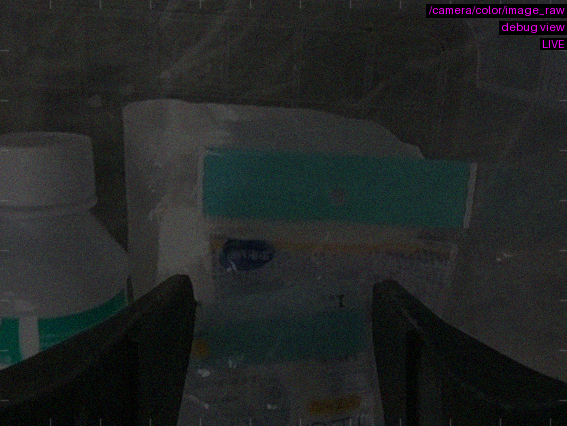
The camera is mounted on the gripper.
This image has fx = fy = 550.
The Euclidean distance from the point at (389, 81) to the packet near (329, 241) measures 55 millimeters.
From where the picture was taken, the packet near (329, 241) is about 155 millimeters away.
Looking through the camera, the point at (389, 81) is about 170 millimeters away.
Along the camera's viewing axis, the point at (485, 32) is 165 millimeters out.
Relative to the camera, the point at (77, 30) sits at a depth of 169 millimeters.
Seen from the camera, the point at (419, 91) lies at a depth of 171 millimeters.
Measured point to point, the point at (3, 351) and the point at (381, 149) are 118 millimeters apart.
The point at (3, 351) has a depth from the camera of 149 millimeters.
